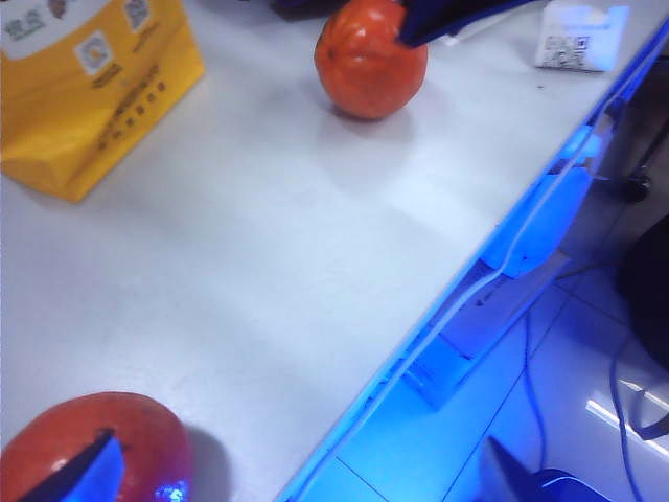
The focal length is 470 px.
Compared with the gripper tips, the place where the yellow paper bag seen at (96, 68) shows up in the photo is higher.
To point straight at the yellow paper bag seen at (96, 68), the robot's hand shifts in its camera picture up.
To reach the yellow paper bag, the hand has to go left.
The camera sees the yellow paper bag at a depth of 10.8 in.
